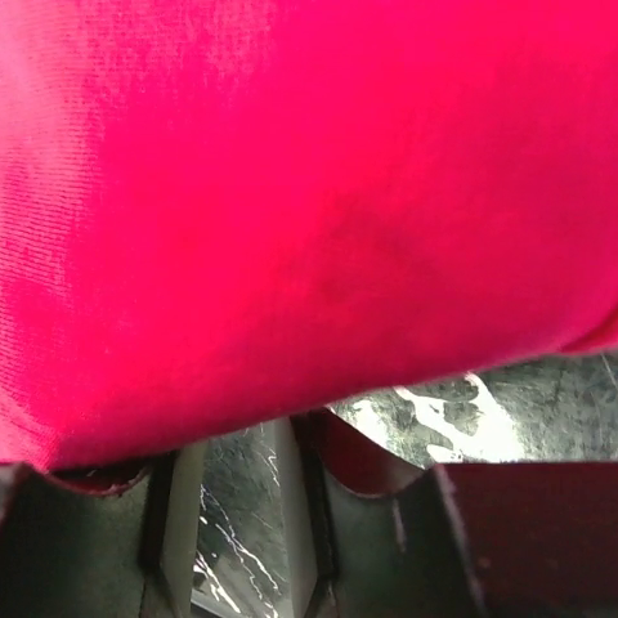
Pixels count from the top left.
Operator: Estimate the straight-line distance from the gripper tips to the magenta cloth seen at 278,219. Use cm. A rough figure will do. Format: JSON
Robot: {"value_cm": 9}
